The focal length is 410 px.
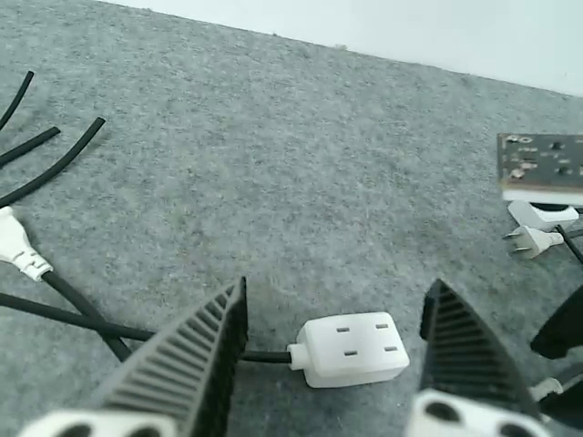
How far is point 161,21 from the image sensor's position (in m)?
0.383

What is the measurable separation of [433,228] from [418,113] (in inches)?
6.03

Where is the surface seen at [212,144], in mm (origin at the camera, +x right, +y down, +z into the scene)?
(-54, -52, 288)

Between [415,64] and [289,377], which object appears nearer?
[289,377]

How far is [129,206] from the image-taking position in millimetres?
234

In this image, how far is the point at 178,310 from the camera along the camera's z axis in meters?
0.201

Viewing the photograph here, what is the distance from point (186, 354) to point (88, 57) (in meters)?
0.299

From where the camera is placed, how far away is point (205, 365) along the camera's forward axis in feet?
0.308

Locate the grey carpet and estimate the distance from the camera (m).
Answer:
(274, 137), 0.314 m

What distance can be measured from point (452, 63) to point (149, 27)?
12.95 inches

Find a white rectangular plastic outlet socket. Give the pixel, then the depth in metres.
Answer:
(351, 348), 0.192 metres

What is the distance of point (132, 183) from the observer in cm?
24.6

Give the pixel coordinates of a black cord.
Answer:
(265,358)

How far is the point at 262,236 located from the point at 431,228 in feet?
0.414

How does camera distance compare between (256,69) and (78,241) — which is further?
(256,69)

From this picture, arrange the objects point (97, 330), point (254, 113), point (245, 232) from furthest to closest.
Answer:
1. point (254, 113)
2. point (245, 232)
3. point (97, 330)

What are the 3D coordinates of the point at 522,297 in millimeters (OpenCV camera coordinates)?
(154, 52, 273)

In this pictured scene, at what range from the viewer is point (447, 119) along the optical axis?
0.406 meters

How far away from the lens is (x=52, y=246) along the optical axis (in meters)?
0.205

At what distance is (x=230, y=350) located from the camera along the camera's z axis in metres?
0.110
